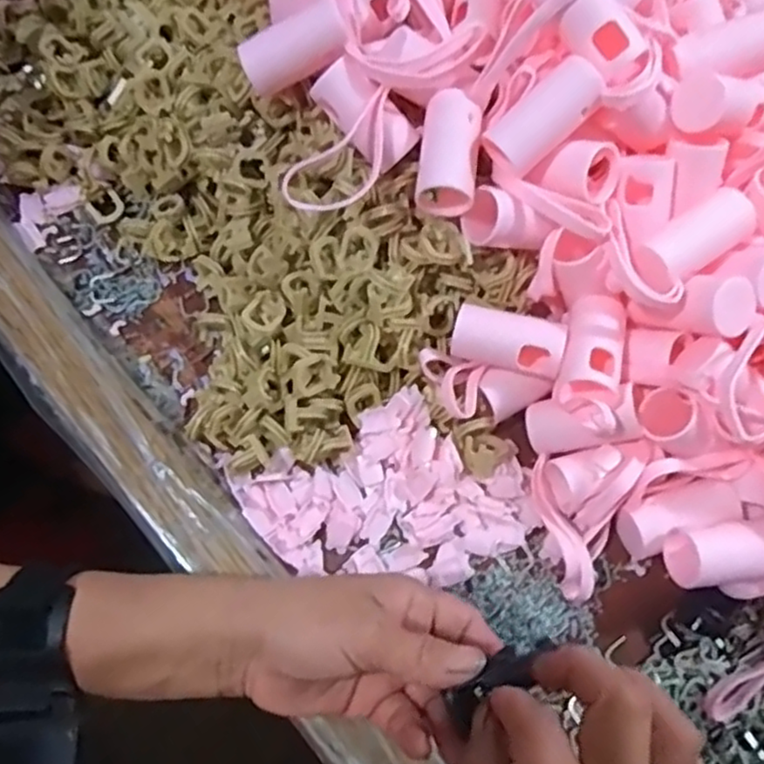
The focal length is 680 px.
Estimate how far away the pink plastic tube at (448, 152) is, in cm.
37.5
